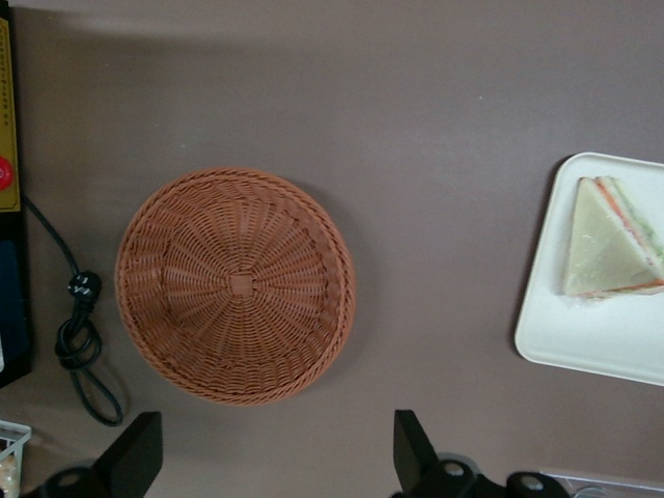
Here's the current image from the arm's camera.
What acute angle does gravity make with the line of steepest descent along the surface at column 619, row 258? 15°
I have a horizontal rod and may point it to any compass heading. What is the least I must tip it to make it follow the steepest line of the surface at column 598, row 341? 0°
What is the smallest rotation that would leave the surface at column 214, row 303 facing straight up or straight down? 1°
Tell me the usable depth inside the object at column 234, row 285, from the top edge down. 4.4 centimeters
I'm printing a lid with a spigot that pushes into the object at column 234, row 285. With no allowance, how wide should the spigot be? 27.3 centimeters
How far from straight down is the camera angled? 9°
